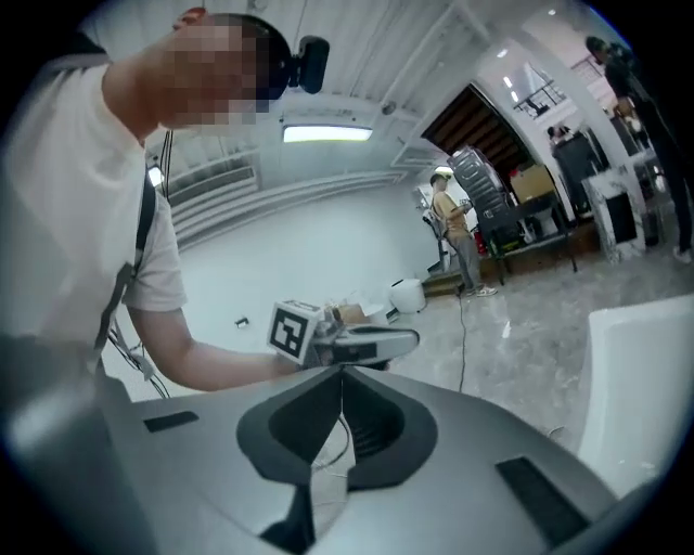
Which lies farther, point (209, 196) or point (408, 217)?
point (408, 217)

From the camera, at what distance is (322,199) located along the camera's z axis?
2.782m

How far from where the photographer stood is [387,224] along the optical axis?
3189 millimetres

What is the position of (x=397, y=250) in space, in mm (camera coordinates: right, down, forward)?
(1072, -646, 3165)

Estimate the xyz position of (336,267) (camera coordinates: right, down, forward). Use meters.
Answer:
(-0.117, -0.261, 2.667)

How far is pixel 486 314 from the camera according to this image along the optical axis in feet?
4.407

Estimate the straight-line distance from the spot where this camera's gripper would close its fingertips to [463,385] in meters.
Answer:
1.204

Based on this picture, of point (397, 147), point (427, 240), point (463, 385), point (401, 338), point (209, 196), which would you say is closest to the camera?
point (401, 338)

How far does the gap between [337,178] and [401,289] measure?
212.0 cm

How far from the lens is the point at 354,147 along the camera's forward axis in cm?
226.0

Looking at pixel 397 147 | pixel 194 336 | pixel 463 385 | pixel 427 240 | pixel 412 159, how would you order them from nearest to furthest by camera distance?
1. pixel 463 385
2. pixel 194 336
3. pixel 397 147
4. pixel 412 159
5. pixel 427 240

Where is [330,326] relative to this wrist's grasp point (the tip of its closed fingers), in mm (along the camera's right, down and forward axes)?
(-12, 7, 114)

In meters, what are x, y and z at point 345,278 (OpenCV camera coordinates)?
(0.025, -0.084, 2.693)

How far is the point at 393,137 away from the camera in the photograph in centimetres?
229.1

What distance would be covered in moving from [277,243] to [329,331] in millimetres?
2503

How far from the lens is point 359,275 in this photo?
278.6 cm

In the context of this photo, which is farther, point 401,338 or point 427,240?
point 427,240

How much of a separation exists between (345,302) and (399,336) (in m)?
2.307

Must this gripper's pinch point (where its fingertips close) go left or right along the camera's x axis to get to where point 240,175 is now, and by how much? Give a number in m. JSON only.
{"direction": "left", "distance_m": 1.253}

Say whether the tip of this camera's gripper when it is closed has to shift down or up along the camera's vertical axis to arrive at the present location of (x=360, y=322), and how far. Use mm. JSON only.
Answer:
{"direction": "down", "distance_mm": 381}

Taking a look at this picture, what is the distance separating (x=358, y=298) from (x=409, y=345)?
2.289 m

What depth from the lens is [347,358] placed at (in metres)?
0.184

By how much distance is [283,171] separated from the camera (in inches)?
84.79

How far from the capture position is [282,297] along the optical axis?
2310mm

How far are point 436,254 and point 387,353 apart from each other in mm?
4131

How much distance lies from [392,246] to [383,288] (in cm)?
89.1

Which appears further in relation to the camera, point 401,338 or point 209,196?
point 209,196
